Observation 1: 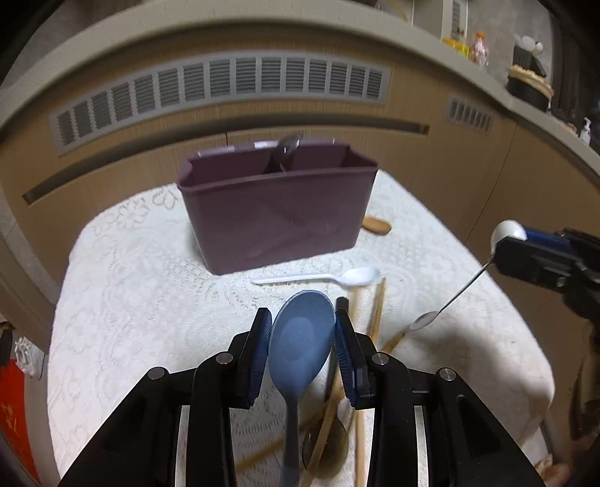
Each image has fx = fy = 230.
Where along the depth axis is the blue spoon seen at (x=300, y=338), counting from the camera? From where the picture was taken, the blue spoon seen at (x=300, y=338) is about 10.4 cm away.
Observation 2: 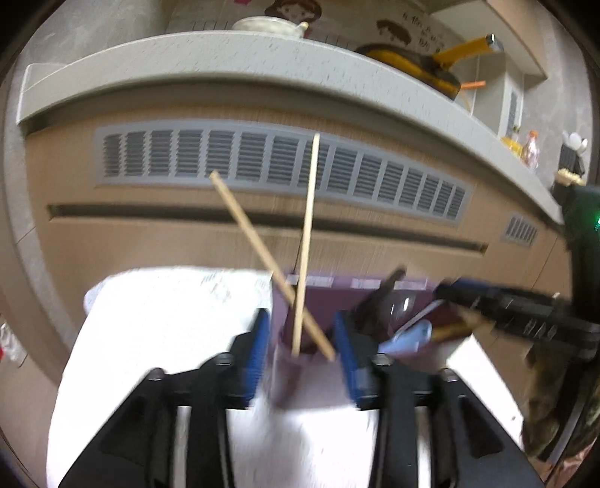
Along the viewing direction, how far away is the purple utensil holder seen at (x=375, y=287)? The distance between the lens and the purple utensil holder seen at (x=375, y=287) is 20.4 cm.
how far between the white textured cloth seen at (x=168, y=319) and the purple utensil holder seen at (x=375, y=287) As the crow flies, the white textured cloth seen at (x=168, y=319) to the purple utensil holder seen at (x=375, y=287) is 23.6 cm.
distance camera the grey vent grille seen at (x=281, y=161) Seen from the camera, the grey vent grille seen at (x=281, y=161) lies at a depth of 24.8 cm.
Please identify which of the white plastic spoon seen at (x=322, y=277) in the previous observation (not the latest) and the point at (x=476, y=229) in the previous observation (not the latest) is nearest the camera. Of the white plastic spoon seen at (x=322, y=277) in the previous observation (not the latest) and the point at (x=476, y=229) in the previous observation (not the latest), the lower depth value goes to the white plastic spoon seen at (x=322, y=277) in the previous observation (not the latest).
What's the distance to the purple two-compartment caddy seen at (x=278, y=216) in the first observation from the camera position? Along the camera's viewing axis, the purple two-compartment caddy seen at (x=278, y=216) in the first observation is 20.5 cm out.
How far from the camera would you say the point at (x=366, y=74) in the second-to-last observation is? Looking through the camera, the point at (x=366, y=74) in the second-to-last observation is about 30.1 cm away.
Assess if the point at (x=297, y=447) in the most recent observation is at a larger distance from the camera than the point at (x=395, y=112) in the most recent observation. no
